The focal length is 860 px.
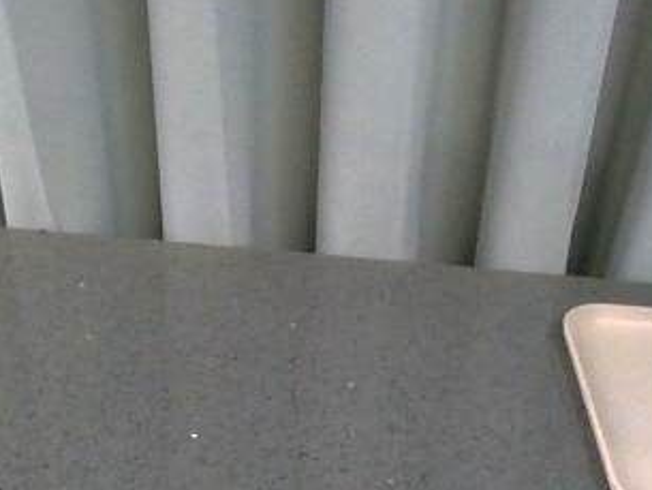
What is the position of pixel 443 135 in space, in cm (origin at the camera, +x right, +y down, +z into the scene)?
(8.7, -8.0, 65.8)

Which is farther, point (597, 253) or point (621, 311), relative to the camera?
point (597, 253)

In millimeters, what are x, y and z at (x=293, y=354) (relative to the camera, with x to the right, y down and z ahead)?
(-22, 73, 563)

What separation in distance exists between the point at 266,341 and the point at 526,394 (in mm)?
173

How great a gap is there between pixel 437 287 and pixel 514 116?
136 millimetres

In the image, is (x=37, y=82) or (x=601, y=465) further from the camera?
(x=37, y=82)

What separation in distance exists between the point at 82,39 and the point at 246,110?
5.18 inches

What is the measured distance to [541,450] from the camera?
0.48 metres

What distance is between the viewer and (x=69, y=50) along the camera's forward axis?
2.088 ft

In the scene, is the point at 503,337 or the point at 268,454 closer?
the point at 268,454

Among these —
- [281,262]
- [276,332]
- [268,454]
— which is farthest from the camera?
[281,262]

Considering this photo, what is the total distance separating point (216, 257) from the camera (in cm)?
69.0

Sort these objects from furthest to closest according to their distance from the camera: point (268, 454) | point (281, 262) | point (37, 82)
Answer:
point (281, 262), point (37, 82), point (268, 454)

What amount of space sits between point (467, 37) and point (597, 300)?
21.5 centimetres

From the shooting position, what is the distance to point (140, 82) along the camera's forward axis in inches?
26.52

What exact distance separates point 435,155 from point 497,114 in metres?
0.05

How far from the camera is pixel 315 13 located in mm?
634

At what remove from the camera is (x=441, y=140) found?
0.66 m

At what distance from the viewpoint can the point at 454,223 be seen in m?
0.70

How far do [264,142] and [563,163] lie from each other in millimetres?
224

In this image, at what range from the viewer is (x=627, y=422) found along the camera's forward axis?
513 mm

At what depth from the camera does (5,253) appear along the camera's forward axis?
0.68 meters

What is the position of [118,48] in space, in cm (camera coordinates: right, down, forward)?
(-15.8, -14.8, 65.7)
